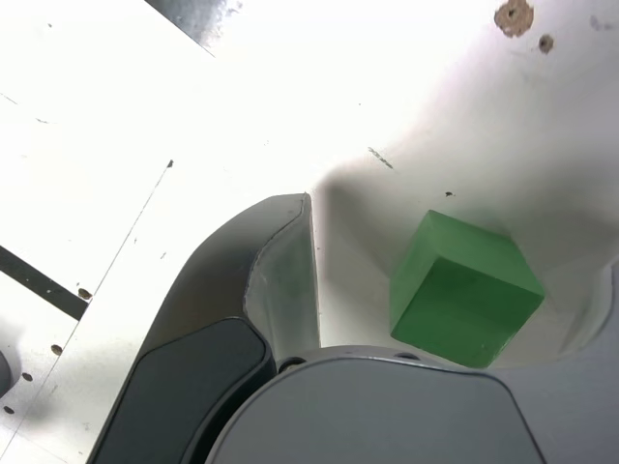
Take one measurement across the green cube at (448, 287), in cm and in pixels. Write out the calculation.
Real size ≈ 5.6 cm
Edge pixels: (396, 267), (528, 318)
Size in pixels = √((528 - 396)² + (318 - 267)²) = 142 px
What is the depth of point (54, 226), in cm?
20.7
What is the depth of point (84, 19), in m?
0.153
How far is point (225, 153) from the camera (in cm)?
16.7
